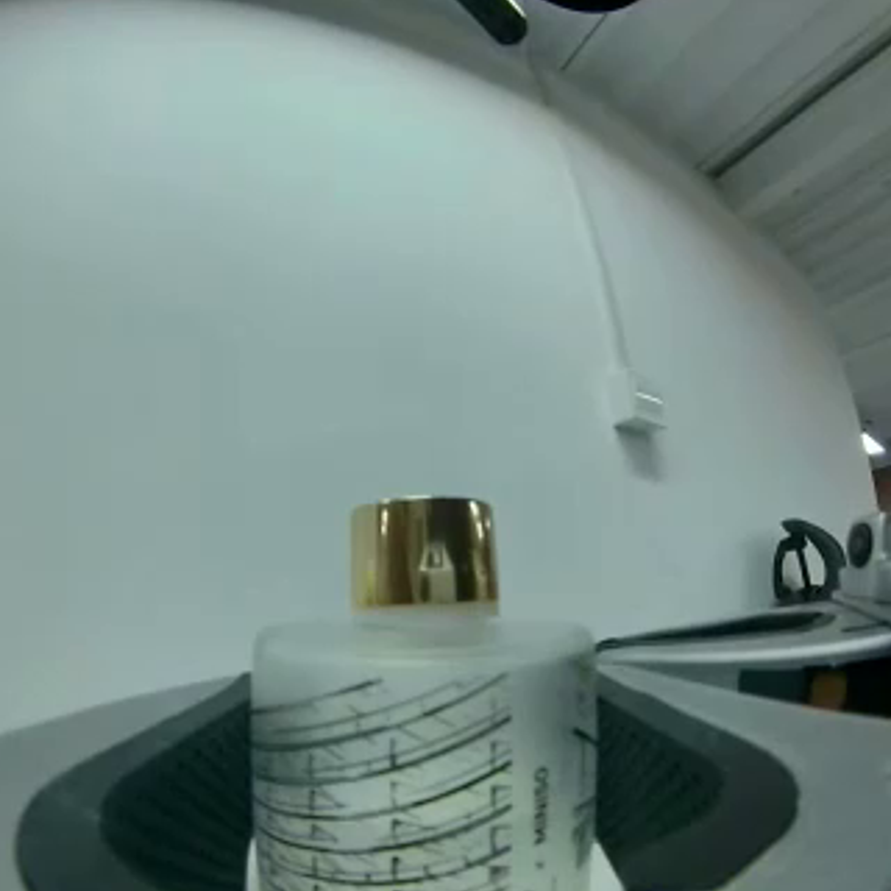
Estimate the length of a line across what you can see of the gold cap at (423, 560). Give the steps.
Real size ≈ 2.0 cm
Endpoints: (422, 496), (425, 605)
Size in pixels = √((425 - 422)² + (605 - 496)²) = 109 px
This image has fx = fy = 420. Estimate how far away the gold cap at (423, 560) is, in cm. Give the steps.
Depth = focal length · real size / size in pixels = 420 · 2.0 / 109 = 7.7 cm
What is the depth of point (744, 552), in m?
0.669
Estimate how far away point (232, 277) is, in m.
0.392
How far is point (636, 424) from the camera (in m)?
0.572
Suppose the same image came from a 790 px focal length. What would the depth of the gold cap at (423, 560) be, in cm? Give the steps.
Depth = focal length · real size / size in pixels = 790 · 2.0 / 109 = 14.5 cm
